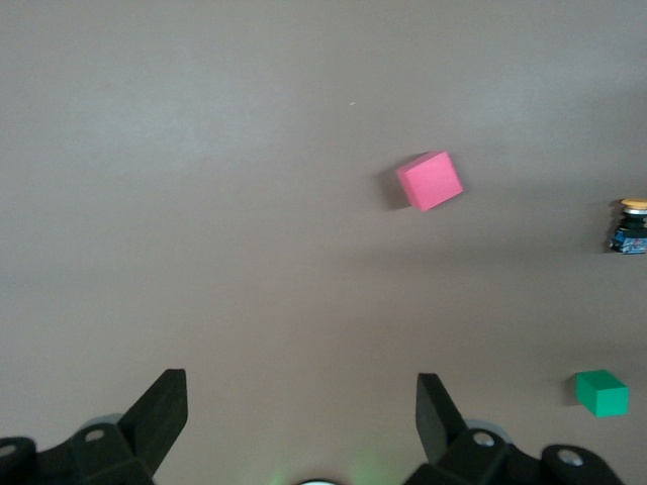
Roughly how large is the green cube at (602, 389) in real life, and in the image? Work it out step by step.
Actual size ~ 7.3 cm
Edges: (602, 370), (602, 416)
Size in the image = 416 - 370 = 46 px
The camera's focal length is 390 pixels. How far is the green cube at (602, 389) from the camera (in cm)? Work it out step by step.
Distance from the camera = focal length * actual size / size in the image = 390 * 7.3 / 46 = 61.9 cm
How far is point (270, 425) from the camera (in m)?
0.66
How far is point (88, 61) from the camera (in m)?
0.52
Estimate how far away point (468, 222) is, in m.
0.59
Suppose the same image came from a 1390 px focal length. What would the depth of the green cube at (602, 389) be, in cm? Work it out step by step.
Distance from the camera = focal length * actual size / size in the image = 1390 * 7.3 / 46 = 220.6 cm
